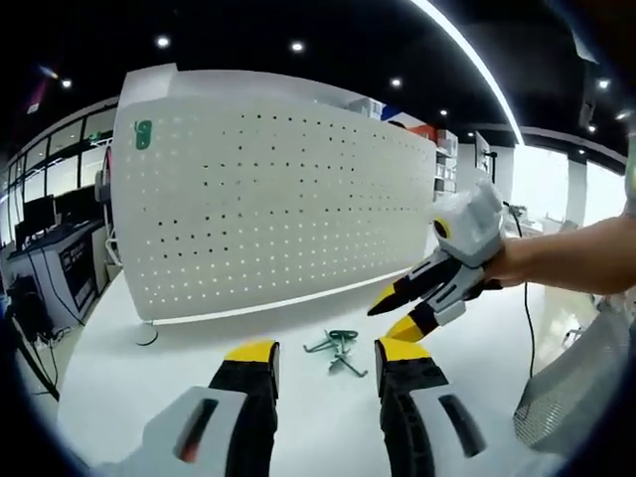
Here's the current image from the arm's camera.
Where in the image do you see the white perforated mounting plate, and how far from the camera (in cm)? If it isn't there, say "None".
(268,208), 32.2 cm
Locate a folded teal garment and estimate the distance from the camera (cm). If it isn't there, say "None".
None
